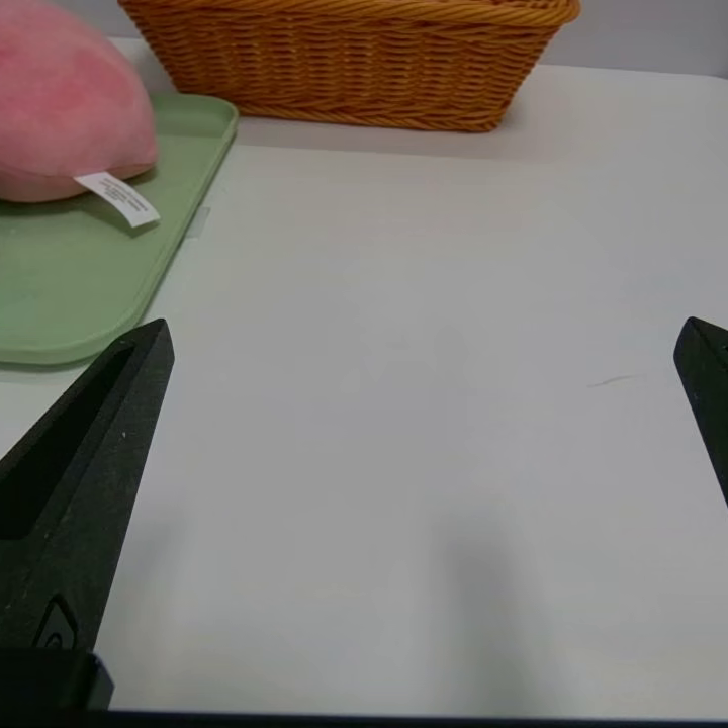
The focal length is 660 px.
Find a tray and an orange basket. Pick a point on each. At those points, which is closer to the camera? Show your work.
Tray: pixel (61, 291), depth ≈ 29.7 cm
Orange basket: pixel (416, 64), depth ≈ 40.6 cm
Comparison: 29.7 < 40.6
Closer to the camera: tray
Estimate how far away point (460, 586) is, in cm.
19.9
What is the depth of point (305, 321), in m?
0.292
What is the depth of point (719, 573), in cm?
20.5
